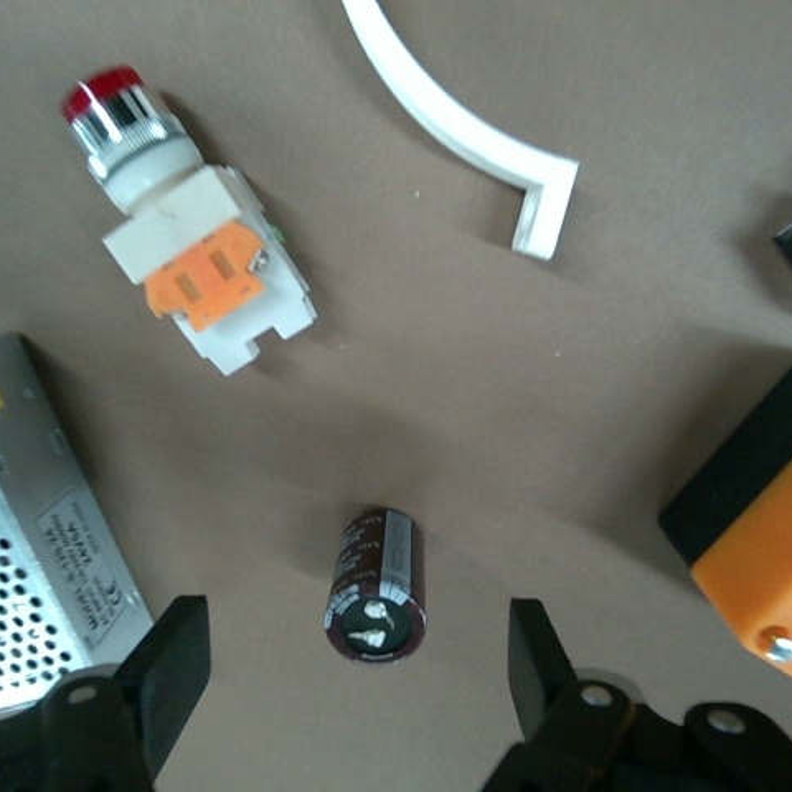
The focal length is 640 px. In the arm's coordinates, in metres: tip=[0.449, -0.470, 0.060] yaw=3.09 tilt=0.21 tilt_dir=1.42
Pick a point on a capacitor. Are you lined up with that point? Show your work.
Capacitor: pixel (377, 584)
Going straight down, the gripper lands at: (362, 604)
Gap right in the picture ≈ 0.005 m
Gap up in the picture ≈ 0.005 m
Picture right, in the arm's axes = (cos(yaw), sin(yaw)) = (cos(3.09), sin(3.09)) = (-0.999, 0.052)
Picture up, in the arm's axes = (-sin(yaw), cos(yaw)) = (-0.052, -0.999)
Move = gap right × picture right + gap up × picture up = 0.005 × (-0.999, 0.052) + 0.005 × (-0.052, -0.999) = (-0.005, -0.005) m
Target = tip + move = (0.449, -0.470) + (-0.005, -0.005) = (0.444, -0.475) m
Distance to move = √((-0.005)² + (-0.005)²) = 0.007 m
Lined up (within 0.02 m)? 0.007 < 0.02, so yes
